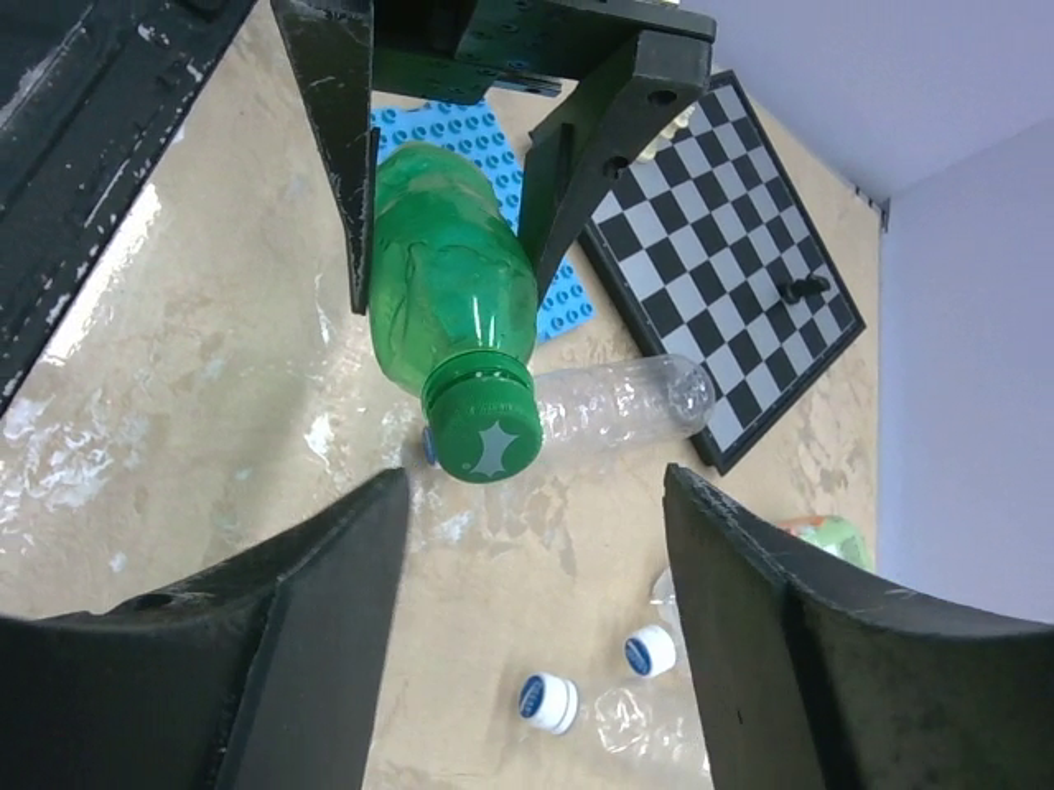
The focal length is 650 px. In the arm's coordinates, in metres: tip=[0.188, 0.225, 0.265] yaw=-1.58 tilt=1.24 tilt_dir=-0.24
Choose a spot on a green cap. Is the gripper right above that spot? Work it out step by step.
Green cap: at (478, 399)
Going straight down, the gripper lands at: (283, 550)
Error right in the image: about -0.007 m (measured in the arm's xy plane; from this camera angle, the point appears right of the landing spot)
Error up in the image: about 0.023 m
Image right, in the arm's axes = (cos(yaw), sin(yaw)) = (cos(-1.58), sin(-1.58)) = (-0.009, -1.000)
Image up, in the arm's axes = (-sin(yaw), cos(yaw)) = (1.000, -0.009)
Move = error right * image right + error up * image up = -0.007 * (-0.009, -1.000) + 0.023 * (1.000, -0.009) = (0.023, 0.007) m
New position = tip + move = (0.188, 0.225) + (0.023, 0.007) = (0.211, 0.232) m
Length of the move = sqrt(0.023^2 + 0.007^2) = 0.024 m
Lined up (within 0.02 m)? 0.024 >= 0.02, so no
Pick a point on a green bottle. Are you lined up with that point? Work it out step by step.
Green bottle: at (452, 278)
Going straight down, the gripper lands at: (283, 550)
Error right in the image: about -0.007 m (measured in the arm's xy plane; from this camera angle, the point appears right of the landing spot)
Error up in the image: about 0.066 m
Image right, in the arm's axes = (cos(yaw), sin(yaw)) = (cos(-1.58), sin(-1.58)) = (-0.009, -1.000)
Image up, in the arm's axes = (-sin(yaw), cos(yaw)) = (1.000, -0.009)
Move = error right * image right + error up * image up = -0.007 * (-0.009, -1.000) + 0.066 * (1.000, -0.009) = (0.066, 0.006) m
New position = tip + move = (0.188, 0.225) + (0.066, 0.006) = (0.254, 0.231) m
Length of the move = sqrt(0.066^2 + 0.006^2) = 0.066 m
Lined up (within 0.02 m)? 0.066 >= 0.02, so no
